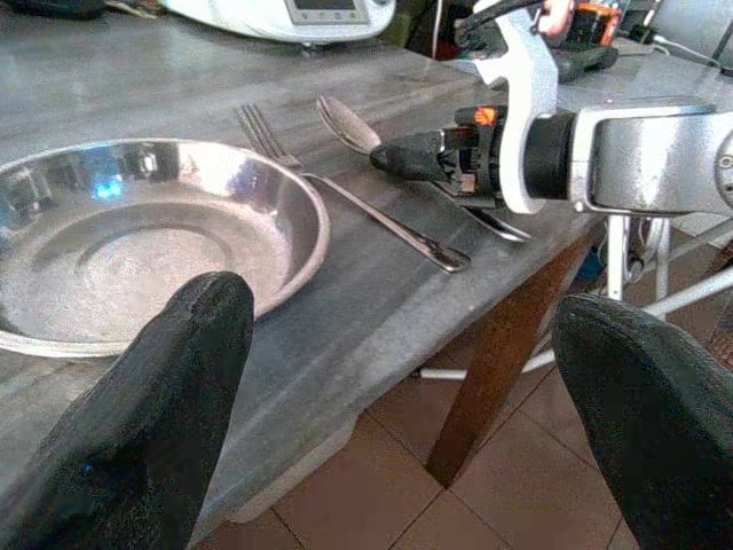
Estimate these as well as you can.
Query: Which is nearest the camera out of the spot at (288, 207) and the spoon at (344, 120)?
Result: The spot at (288, 207) is closer to the camera.
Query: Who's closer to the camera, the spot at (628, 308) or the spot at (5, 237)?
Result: Going with the spot at (628, 308).
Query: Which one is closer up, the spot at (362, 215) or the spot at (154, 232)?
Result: The spot at (154, 232), I think.
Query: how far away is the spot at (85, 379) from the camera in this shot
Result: Roughly 163 mm.
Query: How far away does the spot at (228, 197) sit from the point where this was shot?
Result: That's 250 mm.
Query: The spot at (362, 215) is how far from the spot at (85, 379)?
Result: Close to 159 mm.
